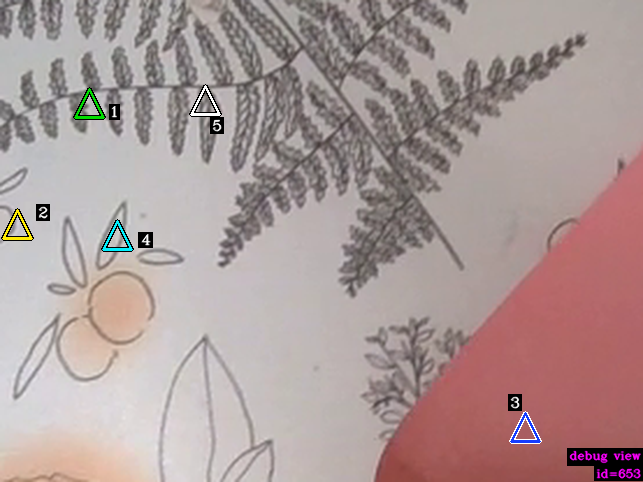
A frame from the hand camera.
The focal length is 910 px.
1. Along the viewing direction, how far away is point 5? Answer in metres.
0.139
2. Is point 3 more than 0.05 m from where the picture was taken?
yes
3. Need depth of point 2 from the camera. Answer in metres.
0.142
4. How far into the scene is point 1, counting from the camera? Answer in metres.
0.143
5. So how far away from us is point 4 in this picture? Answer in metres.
0.138
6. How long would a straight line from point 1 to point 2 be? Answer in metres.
0.022
